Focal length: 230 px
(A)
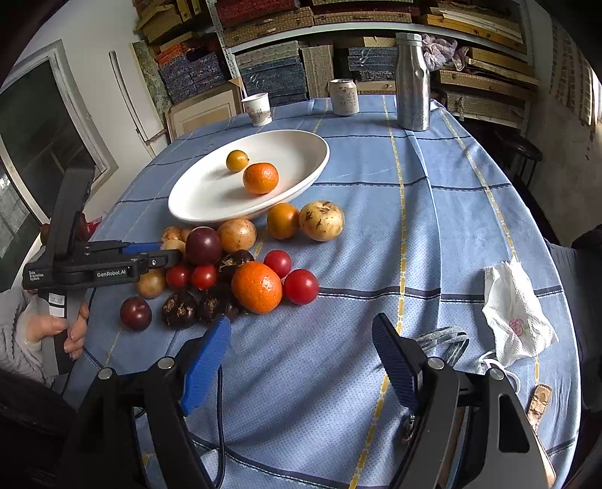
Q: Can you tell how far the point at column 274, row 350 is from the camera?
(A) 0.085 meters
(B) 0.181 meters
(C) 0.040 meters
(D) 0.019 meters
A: B
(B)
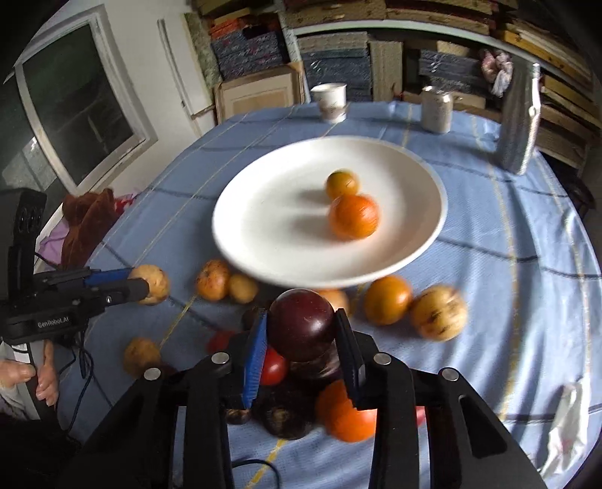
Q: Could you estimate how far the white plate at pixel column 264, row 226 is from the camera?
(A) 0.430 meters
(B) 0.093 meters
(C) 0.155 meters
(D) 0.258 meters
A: D
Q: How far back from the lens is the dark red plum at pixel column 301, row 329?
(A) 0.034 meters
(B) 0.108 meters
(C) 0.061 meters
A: B
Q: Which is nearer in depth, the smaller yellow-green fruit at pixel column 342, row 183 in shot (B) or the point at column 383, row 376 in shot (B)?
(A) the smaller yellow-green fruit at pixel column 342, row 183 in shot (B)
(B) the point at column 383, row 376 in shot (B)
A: B
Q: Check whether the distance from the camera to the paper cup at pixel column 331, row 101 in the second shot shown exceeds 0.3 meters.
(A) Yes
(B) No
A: A
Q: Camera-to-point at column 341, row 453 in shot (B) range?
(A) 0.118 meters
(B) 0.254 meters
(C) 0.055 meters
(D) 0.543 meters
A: A
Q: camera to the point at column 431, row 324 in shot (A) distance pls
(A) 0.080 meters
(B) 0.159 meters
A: B
